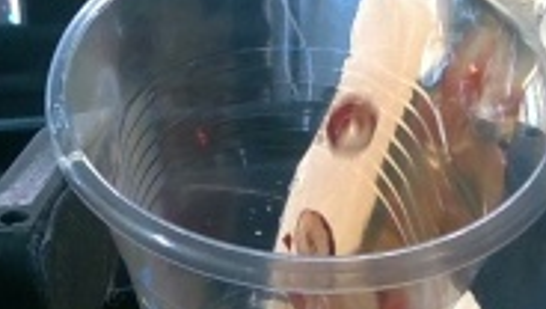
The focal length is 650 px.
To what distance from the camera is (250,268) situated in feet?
0.217

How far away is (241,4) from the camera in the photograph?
116mm

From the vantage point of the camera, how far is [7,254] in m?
0.071

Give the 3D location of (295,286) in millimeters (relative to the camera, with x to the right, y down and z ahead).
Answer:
(2, 13, 66)

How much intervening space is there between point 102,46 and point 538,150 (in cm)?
6.1

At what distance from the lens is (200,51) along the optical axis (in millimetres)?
117

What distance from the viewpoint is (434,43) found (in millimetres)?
105

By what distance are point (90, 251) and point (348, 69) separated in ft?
0.201

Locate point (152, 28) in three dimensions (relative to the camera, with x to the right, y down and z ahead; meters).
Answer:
(-0.020, -0.021, 0.105)

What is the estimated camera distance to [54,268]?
0.248ft

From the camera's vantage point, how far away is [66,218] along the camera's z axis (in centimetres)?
7.9

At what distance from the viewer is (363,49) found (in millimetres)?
120

